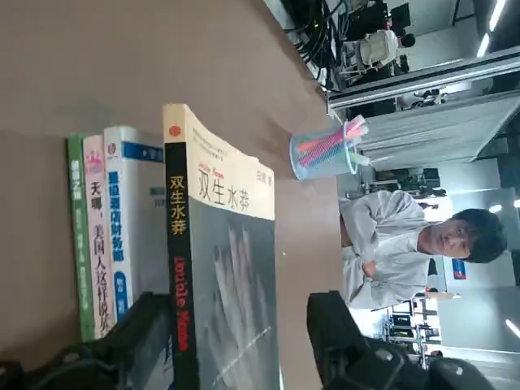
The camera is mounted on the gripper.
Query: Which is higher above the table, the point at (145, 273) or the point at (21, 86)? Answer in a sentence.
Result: It's the point at (145, 273).
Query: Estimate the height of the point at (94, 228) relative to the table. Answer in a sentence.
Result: It's 0.020m up.
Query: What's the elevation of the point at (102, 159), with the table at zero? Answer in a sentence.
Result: It's 0.030m up.
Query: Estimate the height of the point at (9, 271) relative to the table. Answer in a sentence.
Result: It's 0.000m up.
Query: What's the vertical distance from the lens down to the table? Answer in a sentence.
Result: It's 0.185m up.
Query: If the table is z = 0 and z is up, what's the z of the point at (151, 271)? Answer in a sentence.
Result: It's 0.046m up.
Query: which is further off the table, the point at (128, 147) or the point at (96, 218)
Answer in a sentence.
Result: The point at (128, 147) is higher.
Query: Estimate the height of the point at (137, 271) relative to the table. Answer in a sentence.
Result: Its height is 0.046m.
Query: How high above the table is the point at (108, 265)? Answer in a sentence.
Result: It's 0.029m up.
